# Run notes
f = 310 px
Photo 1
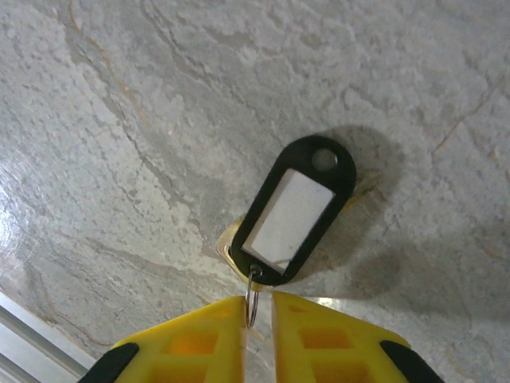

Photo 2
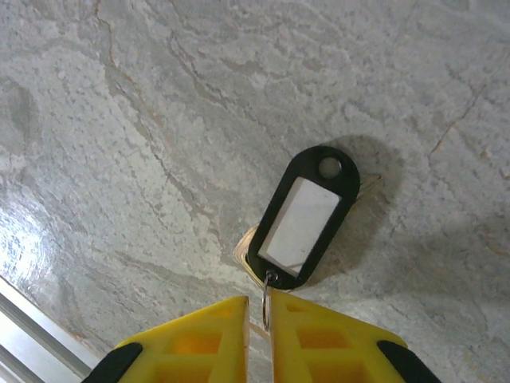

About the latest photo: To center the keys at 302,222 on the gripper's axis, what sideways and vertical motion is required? Move 1.4 cm to the right and 2.1 cm up to align with the keys at 302,222.
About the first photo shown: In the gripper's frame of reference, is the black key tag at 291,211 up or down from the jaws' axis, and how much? It's 3.0 cm up.
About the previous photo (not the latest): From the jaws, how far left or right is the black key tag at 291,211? Around 0.9 cm to the right.
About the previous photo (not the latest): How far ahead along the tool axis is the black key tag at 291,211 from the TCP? That'd be 0.7 cm.
